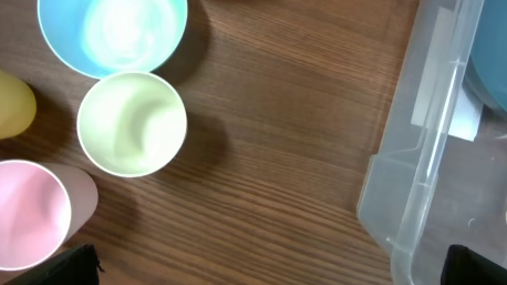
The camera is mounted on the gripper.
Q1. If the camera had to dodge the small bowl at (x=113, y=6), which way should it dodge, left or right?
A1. Right.

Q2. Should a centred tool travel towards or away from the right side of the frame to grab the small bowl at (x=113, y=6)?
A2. Away from.

